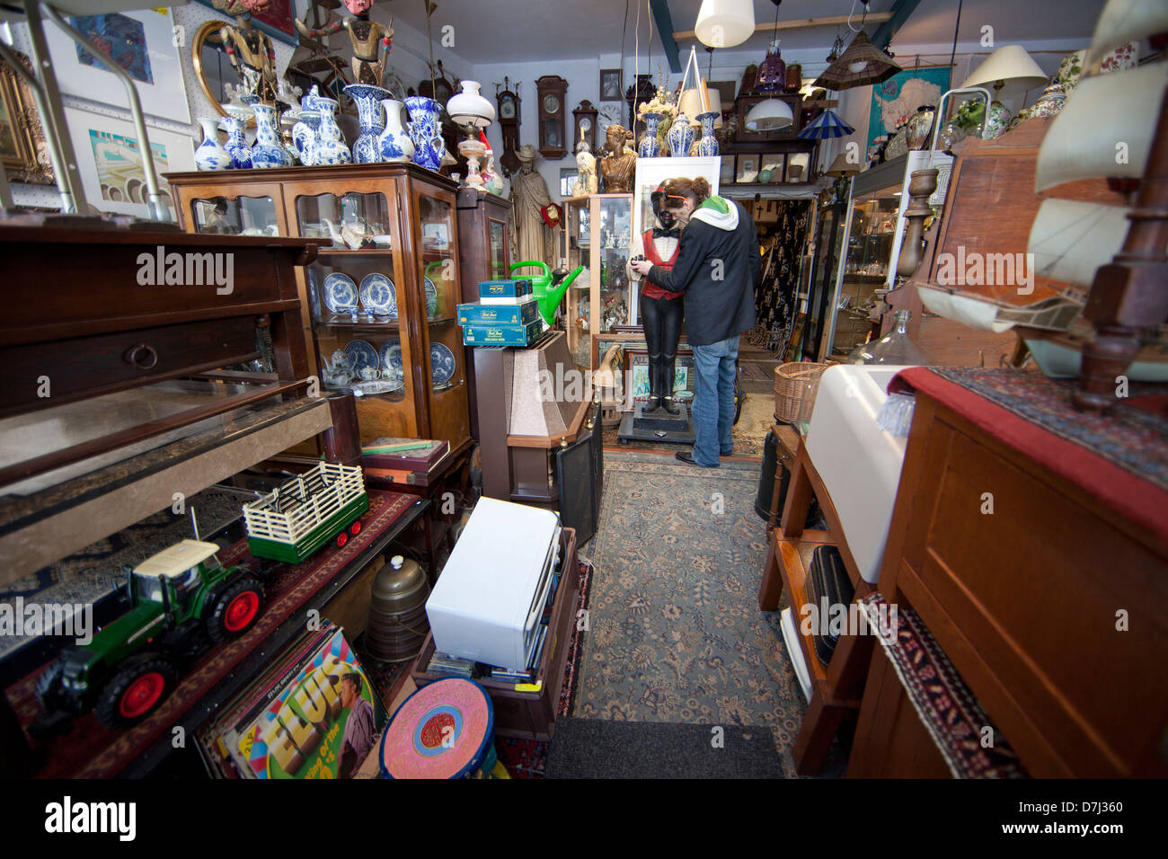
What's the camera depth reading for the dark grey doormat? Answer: around 147 centimetres
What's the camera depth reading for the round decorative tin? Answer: around 122 centimetres
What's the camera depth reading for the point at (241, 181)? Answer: around 203 centimetres
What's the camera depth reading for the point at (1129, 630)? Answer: around 70 centimetres
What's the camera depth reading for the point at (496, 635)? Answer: around 134 centimetres
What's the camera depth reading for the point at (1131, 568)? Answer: around 70 centimetres
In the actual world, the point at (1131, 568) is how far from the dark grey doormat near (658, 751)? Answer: around 112 centimetres
